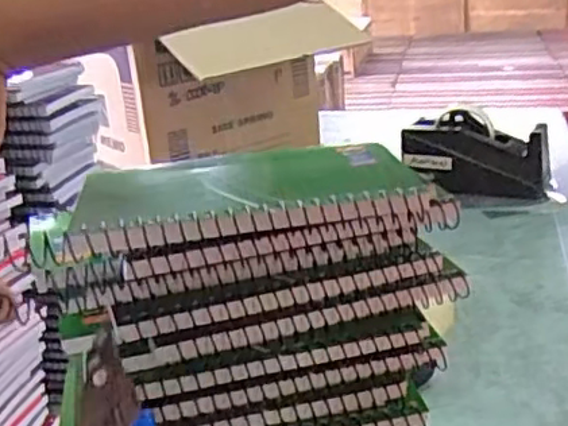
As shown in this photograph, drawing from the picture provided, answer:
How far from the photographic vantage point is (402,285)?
298 millimetres

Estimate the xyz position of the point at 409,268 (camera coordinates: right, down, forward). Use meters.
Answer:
(0.050, 0.022, 0.296)

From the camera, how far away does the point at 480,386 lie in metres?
0.638

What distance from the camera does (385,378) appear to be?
30.2 cm

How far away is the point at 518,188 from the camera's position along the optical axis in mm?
1069

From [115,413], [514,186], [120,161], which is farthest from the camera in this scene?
[514,186]

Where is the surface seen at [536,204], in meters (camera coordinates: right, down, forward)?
(0.348, -0.012, 1.027)

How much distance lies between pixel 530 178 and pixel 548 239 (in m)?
0.172

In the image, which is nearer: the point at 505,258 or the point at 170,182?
the point at 170,182

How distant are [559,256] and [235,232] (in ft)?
2.280

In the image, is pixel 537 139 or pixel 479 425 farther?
pixel 537 139

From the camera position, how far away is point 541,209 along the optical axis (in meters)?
1.009

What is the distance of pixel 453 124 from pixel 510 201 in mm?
142

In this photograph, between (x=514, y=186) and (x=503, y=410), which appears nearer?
(x=503, y=410)

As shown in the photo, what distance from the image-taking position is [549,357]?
2.209ft

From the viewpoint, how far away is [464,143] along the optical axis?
3.558 ft

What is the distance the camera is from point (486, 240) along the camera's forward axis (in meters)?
0.932

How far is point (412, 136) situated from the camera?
1.096m

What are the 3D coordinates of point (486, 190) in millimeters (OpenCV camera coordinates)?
(289, -32, 1066)

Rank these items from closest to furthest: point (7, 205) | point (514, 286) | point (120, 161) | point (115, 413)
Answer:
1. point (115, 413)
2. point (7, 205)
3. point (514, 286)
4. point (120, 161)

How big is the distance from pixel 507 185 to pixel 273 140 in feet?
1.120

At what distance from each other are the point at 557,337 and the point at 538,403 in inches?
4.55
